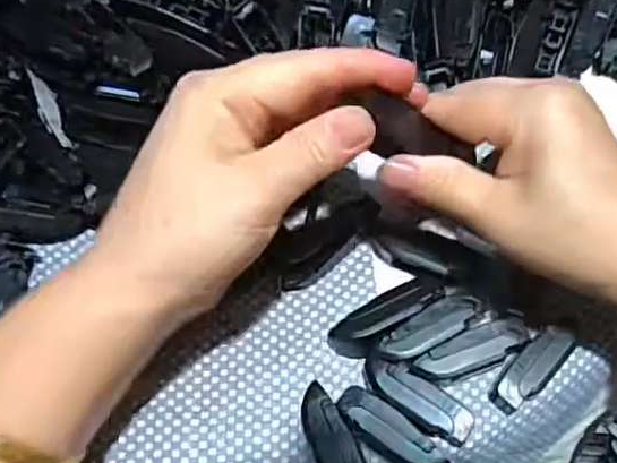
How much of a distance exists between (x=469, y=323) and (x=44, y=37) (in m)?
0.230

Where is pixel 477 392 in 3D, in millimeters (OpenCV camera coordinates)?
(77, 74, 283)

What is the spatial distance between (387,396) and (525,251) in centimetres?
8.8

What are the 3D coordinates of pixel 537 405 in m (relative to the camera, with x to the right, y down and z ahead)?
(0.105, 0.080, 0.279)

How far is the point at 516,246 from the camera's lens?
0.235m

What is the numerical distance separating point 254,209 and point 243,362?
101 millimetres

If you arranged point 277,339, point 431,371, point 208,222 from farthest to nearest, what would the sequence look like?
point 277,339 → point 431,371 → point 208,222

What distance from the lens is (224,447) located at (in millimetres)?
291

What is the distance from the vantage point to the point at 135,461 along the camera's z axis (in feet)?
0.969

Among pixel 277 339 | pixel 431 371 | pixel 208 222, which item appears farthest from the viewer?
pixel 277 339

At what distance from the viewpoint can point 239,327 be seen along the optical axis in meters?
0.318

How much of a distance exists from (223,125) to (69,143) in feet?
0.461

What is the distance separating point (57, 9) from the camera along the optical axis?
0.335 metres

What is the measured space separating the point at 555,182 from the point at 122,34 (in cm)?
20.8

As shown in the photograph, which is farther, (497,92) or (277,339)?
(277,339)

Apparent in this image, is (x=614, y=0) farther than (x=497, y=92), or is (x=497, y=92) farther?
(x=614, y=0)

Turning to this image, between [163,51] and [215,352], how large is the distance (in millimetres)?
138

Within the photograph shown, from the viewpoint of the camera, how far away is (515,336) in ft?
0.905

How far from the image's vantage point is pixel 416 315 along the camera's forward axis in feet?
0.948

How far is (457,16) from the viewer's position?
1.133 ft

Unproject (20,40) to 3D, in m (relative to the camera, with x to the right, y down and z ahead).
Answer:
(-0.124, -0.082, 0.340)

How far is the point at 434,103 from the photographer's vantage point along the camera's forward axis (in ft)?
0.848
